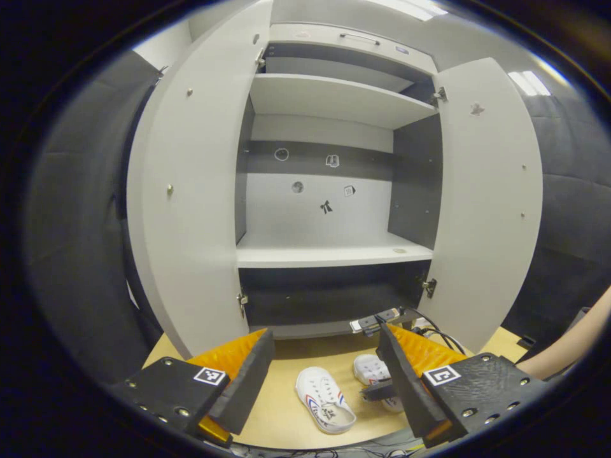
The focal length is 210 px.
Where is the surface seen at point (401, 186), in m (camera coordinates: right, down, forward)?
(0.320, -0.165, 0.618)

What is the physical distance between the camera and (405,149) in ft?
1.913

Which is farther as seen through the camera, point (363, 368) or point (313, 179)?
point (313, 179)

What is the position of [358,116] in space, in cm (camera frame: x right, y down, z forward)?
(16.3, -42.3, 55.4)

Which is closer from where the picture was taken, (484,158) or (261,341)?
(261,341)

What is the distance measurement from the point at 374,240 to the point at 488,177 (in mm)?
388

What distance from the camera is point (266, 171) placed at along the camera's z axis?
1.974 feet

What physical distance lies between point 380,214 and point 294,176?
1.113 ft

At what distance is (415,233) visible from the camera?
549 millimetres

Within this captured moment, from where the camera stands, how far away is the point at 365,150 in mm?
635

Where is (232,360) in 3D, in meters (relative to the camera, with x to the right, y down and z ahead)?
(-0.047, 0.089, 0.092)

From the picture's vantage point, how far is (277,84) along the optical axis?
14.94 inches

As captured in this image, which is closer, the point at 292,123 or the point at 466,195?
the point at 466,195

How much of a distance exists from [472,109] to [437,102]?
14.6cm

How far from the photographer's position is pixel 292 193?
62.9 cm

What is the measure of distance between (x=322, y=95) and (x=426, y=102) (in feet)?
1.078

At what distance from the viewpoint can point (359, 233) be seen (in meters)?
0.694

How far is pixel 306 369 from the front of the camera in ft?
1.193

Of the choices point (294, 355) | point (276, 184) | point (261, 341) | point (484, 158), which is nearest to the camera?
point (261, 341)

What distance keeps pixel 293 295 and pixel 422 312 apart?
0.386m

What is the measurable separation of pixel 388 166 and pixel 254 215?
1.653ft

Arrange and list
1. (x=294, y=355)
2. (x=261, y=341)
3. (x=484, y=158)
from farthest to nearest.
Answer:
(x=294, y=355) → (x=484, y=158) → (x=261, y=341)

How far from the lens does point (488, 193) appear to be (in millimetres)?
293
